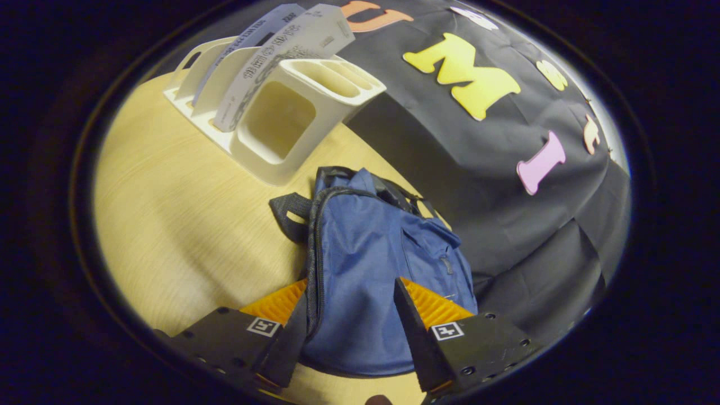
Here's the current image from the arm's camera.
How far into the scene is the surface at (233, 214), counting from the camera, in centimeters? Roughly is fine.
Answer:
18
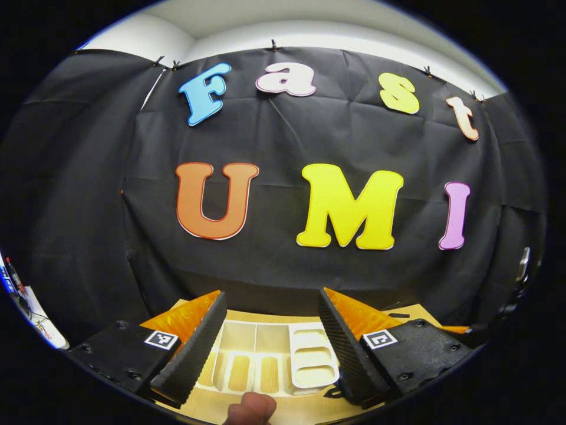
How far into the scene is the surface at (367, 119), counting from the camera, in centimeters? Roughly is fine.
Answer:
50
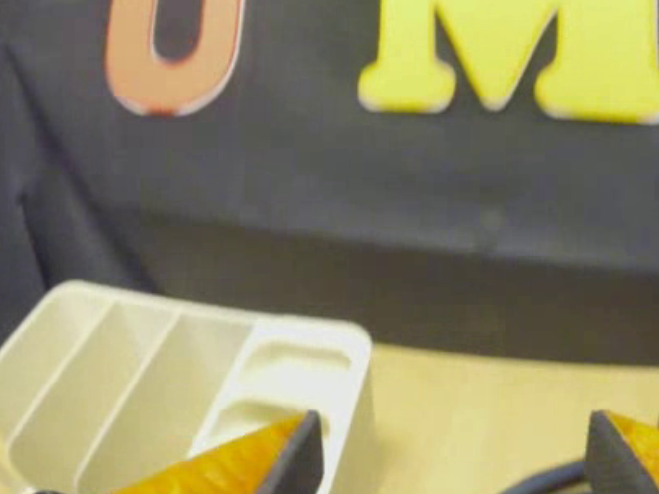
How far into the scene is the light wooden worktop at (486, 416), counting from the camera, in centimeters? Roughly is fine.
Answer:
57
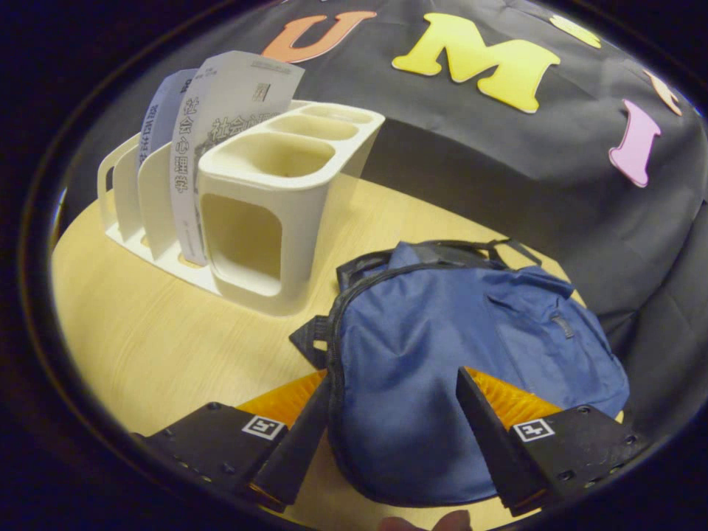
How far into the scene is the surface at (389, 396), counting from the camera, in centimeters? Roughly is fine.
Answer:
14
